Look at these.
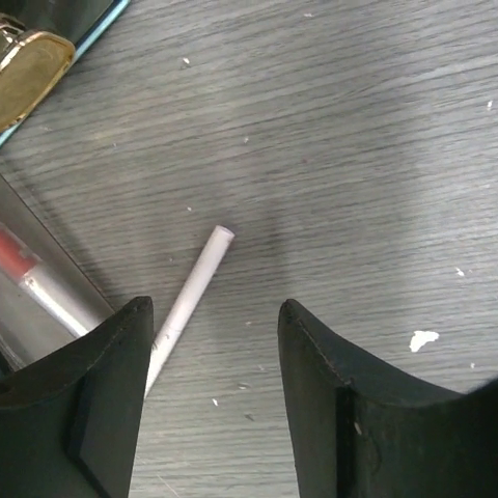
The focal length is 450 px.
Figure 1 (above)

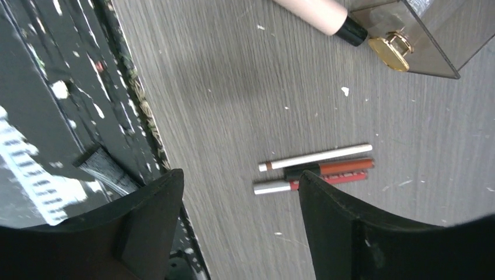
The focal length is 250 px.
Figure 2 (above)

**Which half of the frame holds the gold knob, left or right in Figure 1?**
left

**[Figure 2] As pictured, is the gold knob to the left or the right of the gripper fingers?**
right

